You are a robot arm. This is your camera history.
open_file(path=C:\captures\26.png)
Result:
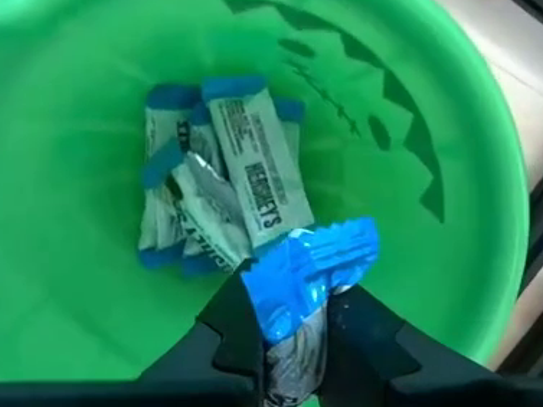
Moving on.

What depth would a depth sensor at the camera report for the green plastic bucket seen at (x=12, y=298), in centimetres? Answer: Approximately 14.5 cm.
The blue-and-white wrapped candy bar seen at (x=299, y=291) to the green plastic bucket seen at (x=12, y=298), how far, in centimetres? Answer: Approximately 10.9 cm.
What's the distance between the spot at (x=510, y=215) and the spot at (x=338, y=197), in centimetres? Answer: Approximately 11.2 cm.
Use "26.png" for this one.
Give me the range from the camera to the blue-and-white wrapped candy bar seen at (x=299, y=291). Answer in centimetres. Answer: Approximately 8.3 cm.
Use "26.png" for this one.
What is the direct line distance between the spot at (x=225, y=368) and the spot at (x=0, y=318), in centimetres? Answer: Approximately 11.0 cm.
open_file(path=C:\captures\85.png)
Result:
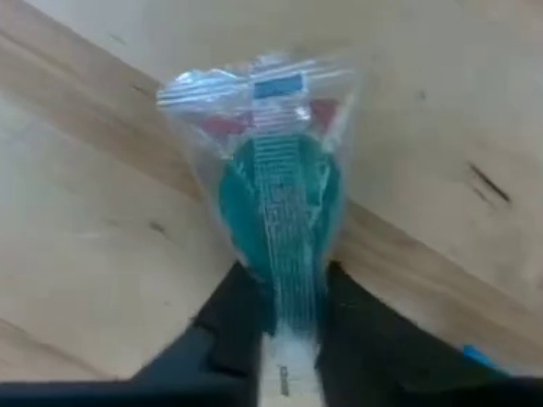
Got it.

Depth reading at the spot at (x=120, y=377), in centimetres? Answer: Approximately 11.4 cm.
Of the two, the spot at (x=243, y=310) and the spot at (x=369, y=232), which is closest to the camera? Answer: The spot at (x=243, y=310).
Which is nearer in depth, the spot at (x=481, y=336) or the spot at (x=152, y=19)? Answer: The spot at (x=152, y=19).
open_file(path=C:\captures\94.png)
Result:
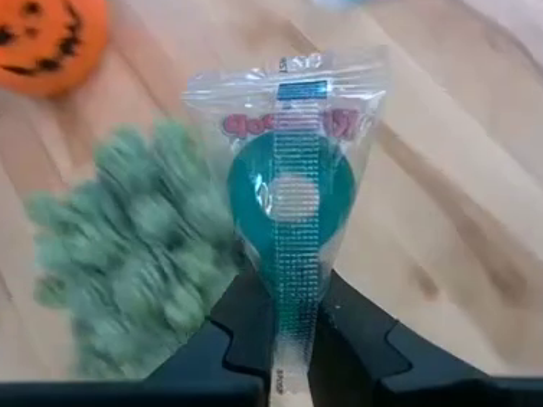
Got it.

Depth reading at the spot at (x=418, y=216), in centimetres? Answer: Approximately 30.6 cm.
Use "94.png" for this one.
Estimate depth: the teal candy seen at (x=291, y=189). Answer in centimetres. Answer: Approximately 8.9 cm.
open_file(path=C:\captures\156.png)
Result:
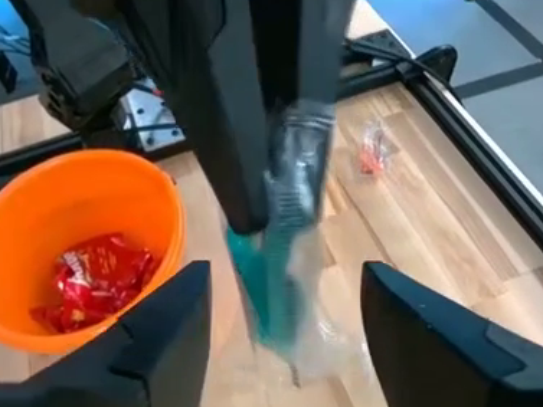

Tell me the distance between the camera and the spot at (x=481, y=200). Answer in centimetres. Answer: Approximately 48.9 cm.
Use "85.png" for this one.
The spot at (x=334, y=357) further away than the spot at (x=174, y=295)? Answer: No.
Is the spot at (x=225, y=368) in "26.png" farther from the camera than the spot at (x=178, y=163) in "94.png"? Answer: No.
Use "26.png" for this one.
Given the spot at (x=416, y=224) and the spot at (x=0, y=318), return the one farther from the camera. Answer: The spot at (x=416, y=224).
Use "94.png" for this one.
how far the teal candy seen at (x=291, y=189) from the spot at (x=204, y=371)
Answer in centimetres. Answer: Approximately 4.0 cm.
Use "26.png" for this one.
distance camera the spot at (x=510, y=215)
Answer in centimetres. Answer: Approximately 13.3 cm.
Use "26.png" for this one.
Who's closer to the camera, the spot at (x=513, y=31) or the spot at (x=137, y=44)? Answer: The spot at (x=137, y=44).
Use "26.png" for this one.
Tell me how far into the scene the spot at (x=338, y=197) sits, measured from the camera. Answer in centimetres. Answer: Approximately 24.0 cm.
